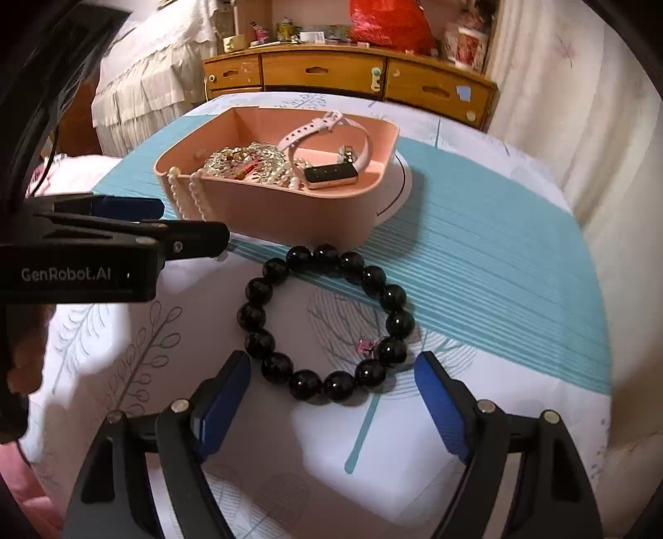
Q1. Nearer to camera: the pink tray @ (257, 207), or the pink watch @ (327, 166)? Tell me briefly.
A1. Going with the pink tray.

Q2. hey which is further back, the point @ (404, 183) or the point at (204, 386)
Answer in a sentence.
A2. The point @ (404, 183) is deeper.

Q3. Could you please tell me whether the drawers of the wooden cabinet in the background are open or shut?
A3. They are shut.

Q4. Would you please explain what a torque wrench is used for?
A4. It is used to tighten a bolt or nut to a specific torque.

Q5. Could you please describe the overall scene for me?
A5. A string of black round beads lies on a white and teal surface with leaf and tree patterns, between the two jaws of a gripper. Behind it is a pink open container holding beaded jewelry and a watch with a pale pink strap. A wooden cabinet with drawers and a light curtain are in the background.

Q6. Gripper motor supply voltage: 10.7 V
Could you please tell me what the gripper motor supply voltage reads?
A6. 10.7 V

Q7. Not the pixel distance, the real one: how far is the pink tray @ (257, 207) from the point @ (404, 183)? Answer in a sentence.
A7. It comes to 13 cm.

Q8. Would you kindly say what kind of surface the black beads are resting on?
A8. A patterned cloth-like covering

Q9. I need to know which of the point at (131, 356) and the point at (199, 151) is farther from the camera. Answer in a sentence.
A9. It's the point at (199, 151).

